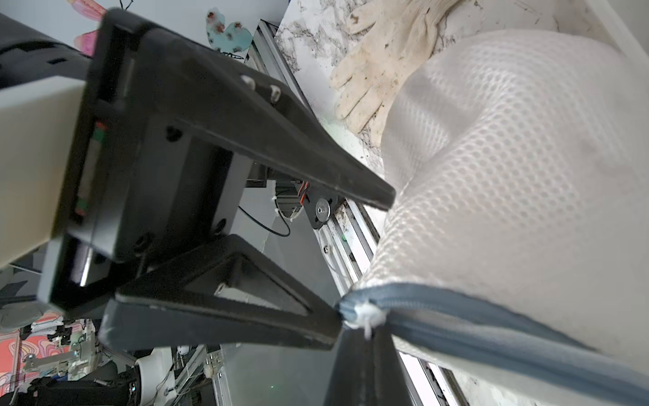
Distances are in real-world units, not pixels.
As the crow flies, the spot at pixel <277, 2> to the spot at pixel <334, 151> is 59 cm.
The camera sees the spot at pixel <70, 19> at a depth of 49 cm.
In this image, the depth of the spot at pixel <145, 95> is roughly 9 cm.
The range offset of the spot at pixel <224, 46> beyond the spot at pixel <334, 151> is 49 cm.
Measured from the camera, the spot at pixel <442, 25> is 29 cm away.
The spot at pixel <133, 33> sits 9 cm from the camera.
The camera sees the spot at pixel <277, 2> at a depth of 58 cm.
